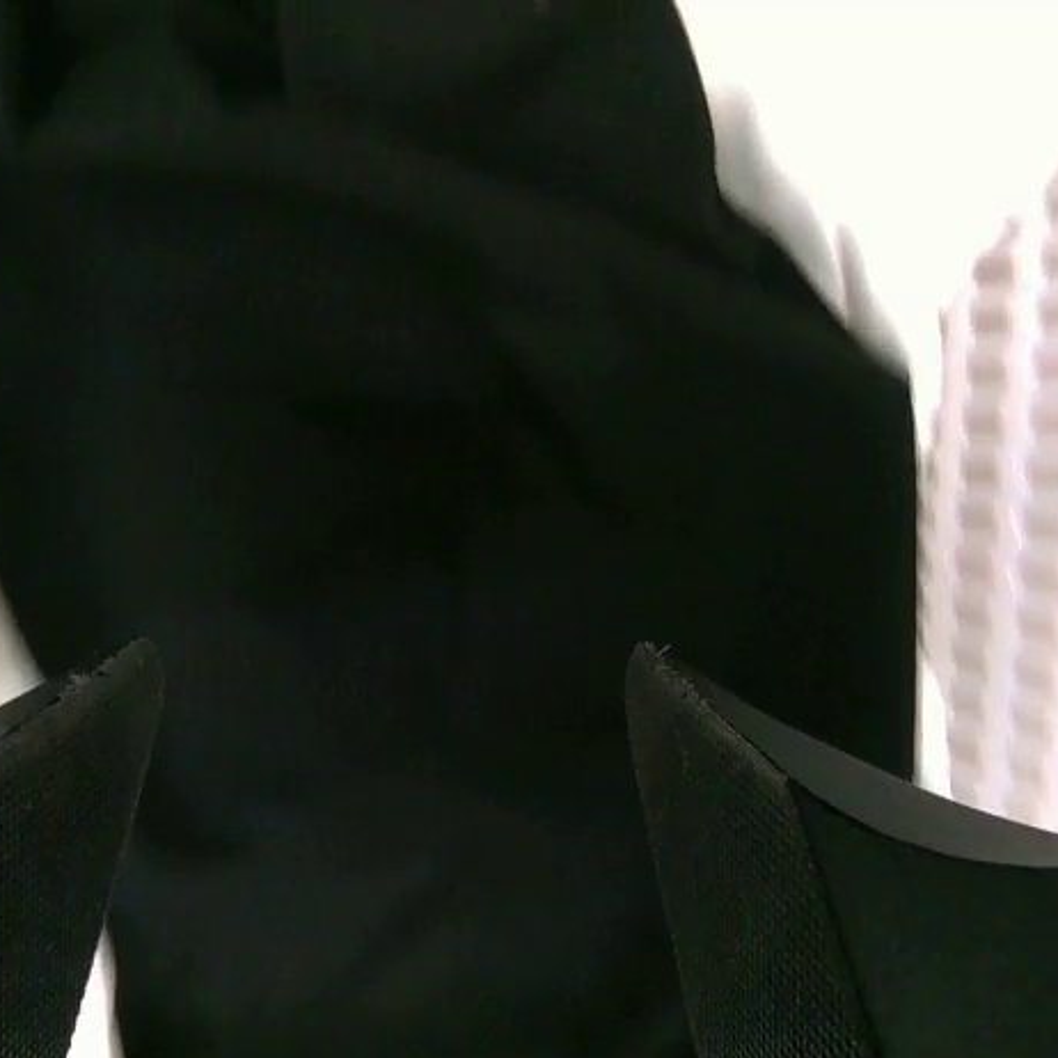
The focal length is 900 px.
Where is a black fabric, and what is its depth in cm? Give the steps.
Location: (376, 372)
Opposite edges: (15, 611), (856, 347)
Size in pixels = sqrt((856 - 15)^2 + (611 - 347)^2) = 881 px
Actual size ≈ 18.9 cm
Depth = focal length * actual size / size in pixels = 900 * 18.9 / 881 = 19.3 cm
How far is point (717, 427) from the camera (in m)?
0.186
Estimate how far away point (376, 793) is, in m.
0.199
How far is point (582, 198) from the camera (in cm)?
17.5
